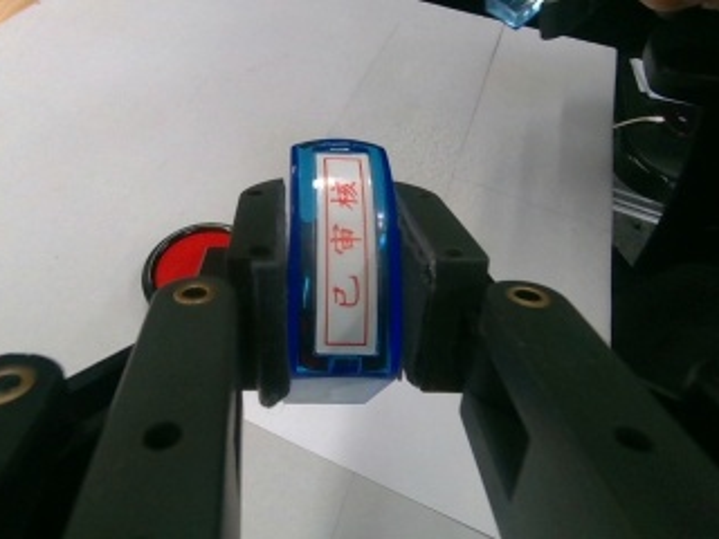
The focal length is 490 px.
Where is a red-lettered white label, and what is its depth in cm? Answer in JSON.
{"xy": [344, 335], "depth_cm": 9.8}
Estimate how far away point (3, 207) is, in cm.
28.8
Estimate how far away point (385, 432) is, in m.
0.225
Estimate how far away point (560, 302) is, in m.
0.078
